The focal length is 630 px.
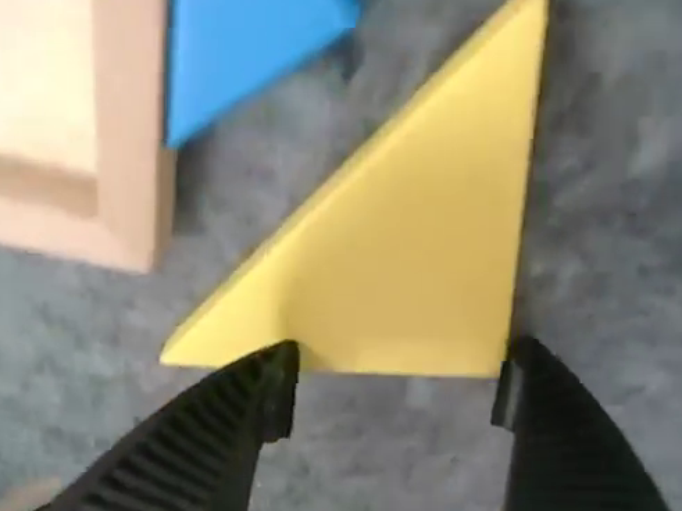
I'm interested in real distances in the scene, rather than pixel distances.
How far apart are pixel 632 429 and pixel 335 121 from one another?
0.303ft

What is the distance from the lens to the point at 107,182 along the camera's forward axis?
10.2 cm

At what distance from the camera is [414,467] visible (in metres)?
0.15

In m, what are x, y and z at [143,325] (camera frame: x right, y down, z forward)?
(-0.042, 0.015, 0.132)

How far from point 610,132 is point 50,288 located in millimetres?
108

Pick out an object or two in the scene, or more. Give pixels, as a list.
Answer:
- yellow triangle [417, 236]

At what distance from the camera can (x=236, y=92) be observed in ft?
0.30

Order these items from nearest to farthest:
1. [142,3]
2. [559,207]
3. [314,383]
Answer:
[142,3], [559,207], [314,383]

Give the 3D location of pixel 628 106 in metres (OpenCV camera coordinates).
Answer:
(0.043, -0.022, 0.096)

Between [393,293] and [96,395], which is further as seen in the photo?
[96,395]

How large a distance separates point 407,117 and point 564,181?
2.9 centimetres

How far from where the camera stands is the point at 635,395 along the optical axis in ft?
0.43

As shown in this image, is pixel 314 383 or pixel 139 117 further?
pixel 314 383

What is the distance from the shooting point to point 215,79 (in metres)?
0.09

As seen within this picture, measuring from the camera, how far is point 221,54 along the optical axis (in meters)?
0.09

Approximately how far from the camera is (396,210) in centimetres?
10.7

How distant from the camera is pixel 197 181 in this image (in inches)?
4.38

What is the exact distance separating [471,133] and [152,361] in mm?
85
